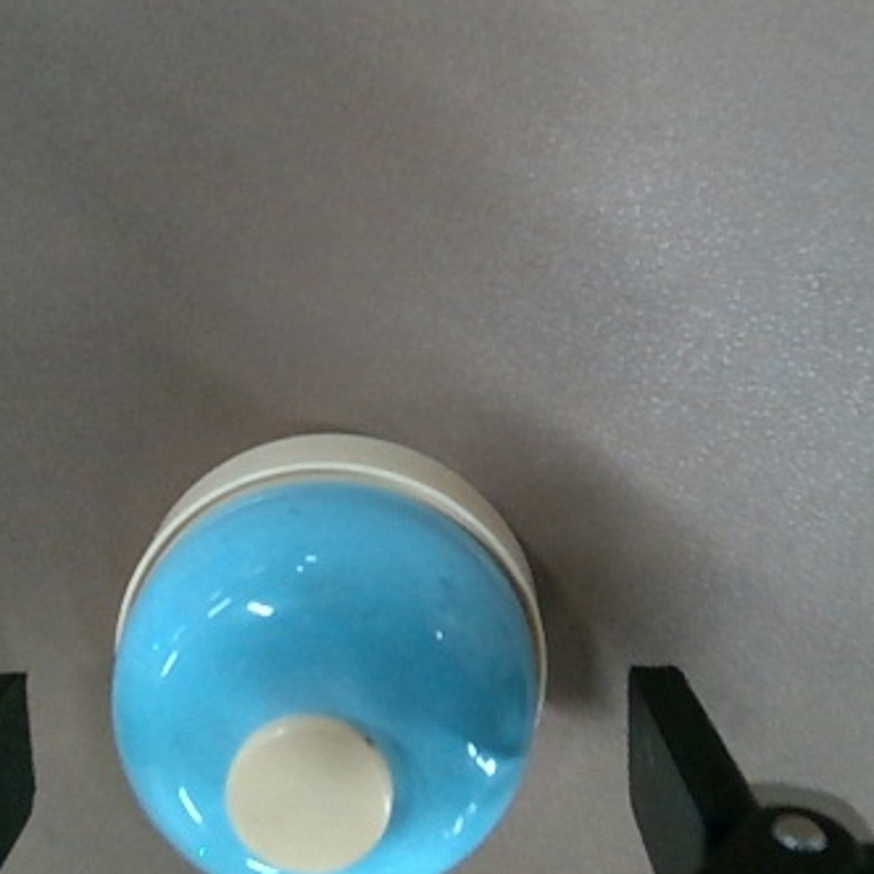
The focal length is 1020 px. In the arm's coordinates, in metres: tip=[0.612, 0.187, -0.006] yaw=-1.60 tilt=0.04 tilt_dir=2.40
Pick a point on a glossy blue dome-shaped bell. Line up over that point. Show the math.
Glossy blue dome-shaped bell: pixel (327, 709)
Where the gripper would land: (328, 688)
Gap right in the picture ≈ 0.004 m
Gap up in the picture ≈ 0.019 m (measured in the arm's xy plane; from this camera angle, the point appears below the landing spot)
Picture right, in the arm's axes = (cos(yaw), sin(yaw)) = (cos(-1.60), sin(-1.60)) = (-0.029, -1.000)
Picture up, in the arm's axes = (-sin(yaw), cos(yaw)) = (1.000, -0.029)
Move = gap right × picture right + gap up × picture up = 0.004 × (-0.029, -1.000) + 0.019 × (1.000, -0.029) = (0.019, -0.005) m
Goal = tip + move = (0.612, 0.187) + (0.019, -0.005) = (0.631, 0.182) m
Distance to move = √(0.019² + (-0.005)²) = 0.01965 m
Lined up before moving (within 0.02 m)? 0.01965 < 0.02, so yes
